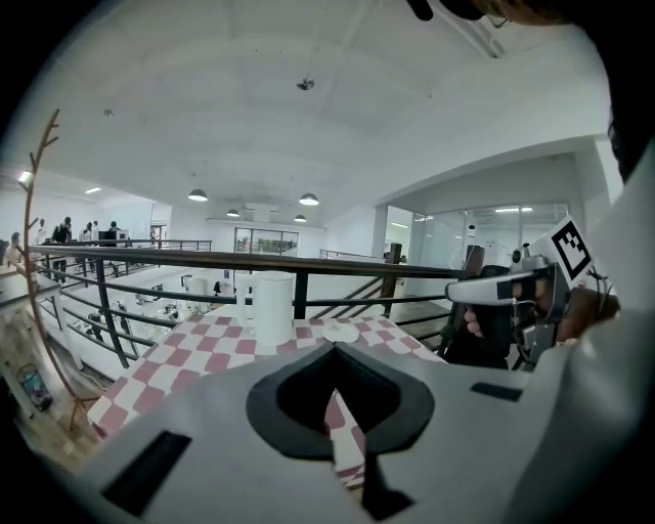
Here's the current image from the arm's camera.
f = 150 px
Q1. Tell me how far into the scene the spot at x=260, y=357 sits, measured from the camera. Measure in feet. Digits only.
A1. 1.3

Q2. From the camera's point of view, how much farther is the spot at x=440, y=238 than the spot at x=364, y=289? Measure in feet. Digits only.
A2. 3.6

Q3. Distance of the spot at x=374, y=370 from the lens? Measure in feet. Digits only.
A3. 0.2

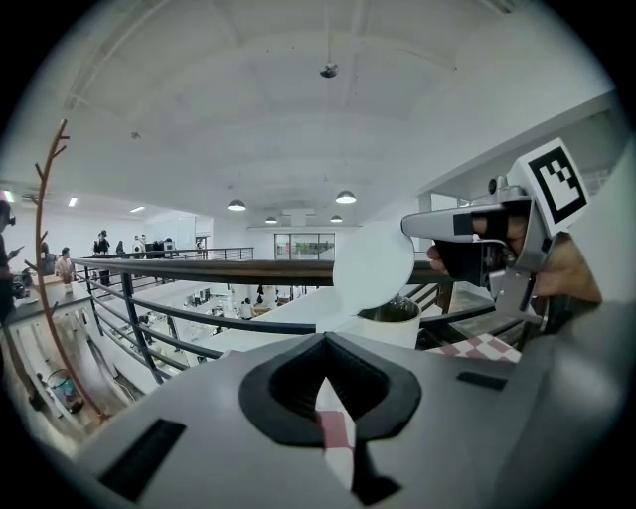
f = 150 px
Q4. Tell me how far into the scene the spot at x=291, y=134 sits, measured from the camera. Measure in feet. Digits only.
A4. 8.9

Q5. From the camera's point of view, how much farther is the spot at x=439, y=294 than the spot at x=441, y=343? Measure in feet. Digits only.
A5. 1.4

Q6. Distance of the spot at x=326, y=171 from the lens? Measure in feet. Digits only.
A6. 13.3

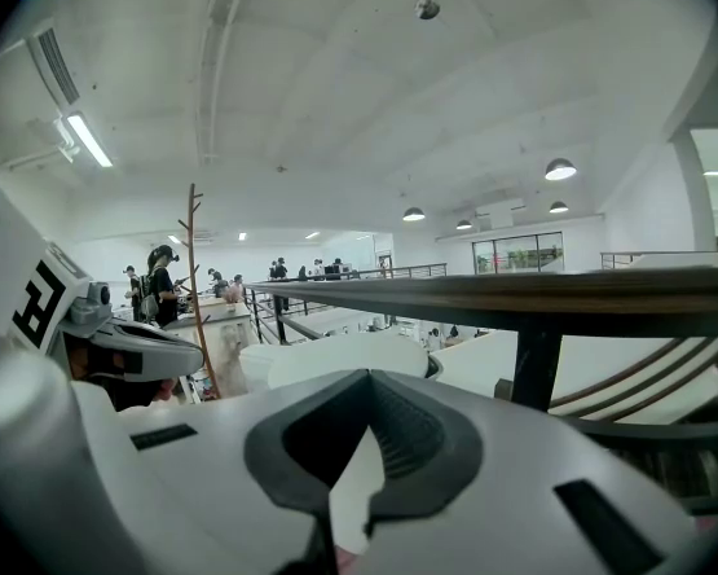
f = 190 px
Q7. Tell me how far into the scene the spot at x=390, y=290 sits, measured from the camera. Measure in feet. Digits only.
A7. 1.3

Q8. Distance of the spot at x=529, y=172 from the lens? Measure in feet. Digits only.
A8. 10.5

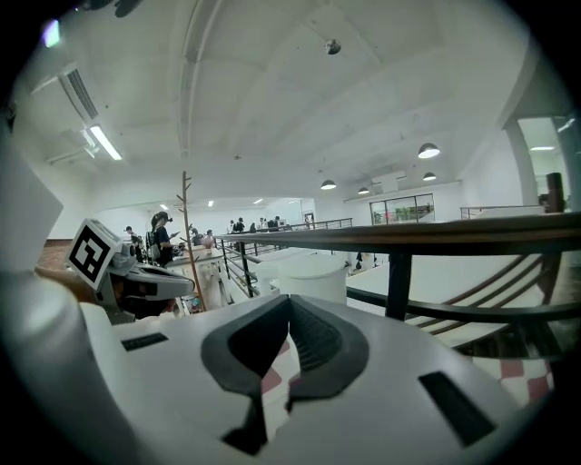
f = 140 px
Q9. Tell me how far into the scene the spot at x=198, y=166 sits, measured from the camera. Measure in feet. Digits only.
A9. 11.6

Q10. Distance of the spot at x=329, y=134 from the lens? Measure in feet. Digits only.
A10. 11.0

